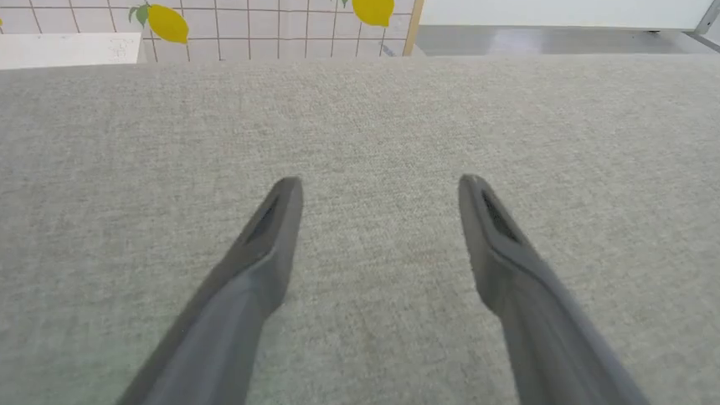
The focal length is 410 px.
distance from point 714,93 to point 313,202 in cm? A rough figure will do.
27cm

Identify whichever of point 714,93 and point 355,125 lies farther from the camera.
Point 714,93

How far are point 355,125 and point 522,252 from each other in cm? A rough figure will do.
10cm

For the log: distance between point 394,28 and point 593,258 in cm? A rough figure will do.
70cm

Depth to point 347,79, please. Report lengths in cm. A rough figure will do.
19cm

